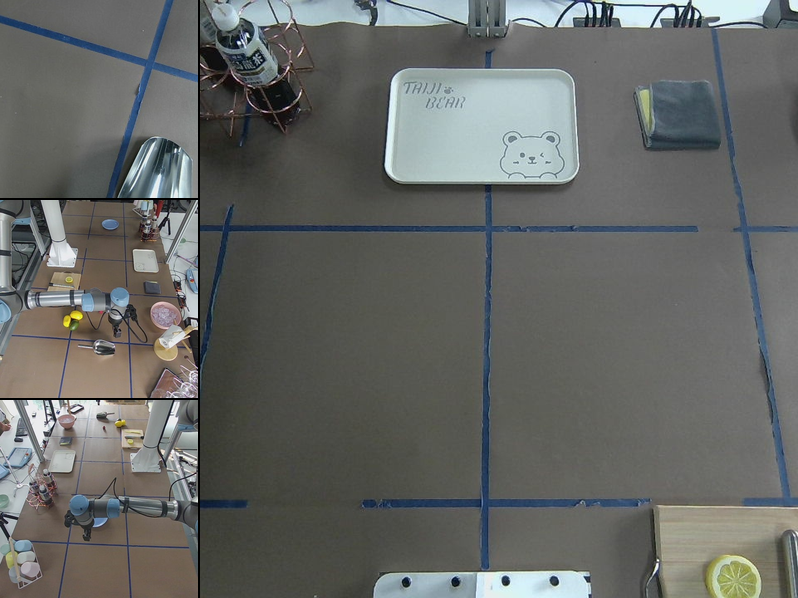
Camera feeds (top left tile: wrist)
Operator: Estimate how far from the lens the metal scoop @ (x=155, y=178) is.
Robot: 12.5 inches
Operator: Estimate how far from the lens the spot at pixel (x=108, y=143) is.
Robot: 13.2 inches
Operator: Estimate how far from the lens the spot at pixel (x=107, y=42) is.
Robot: 12.8 inches
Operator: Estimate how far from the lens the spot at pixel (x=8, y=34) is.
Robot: 12.8 inches
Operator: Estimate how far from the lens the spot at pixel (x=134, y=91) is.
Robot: 12.9 inches
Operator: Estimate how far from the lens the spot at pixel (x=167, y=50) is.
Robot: 12.8 inches
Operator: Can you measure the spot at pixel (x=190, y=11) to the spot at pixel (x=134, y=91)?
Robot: 5.3 inches
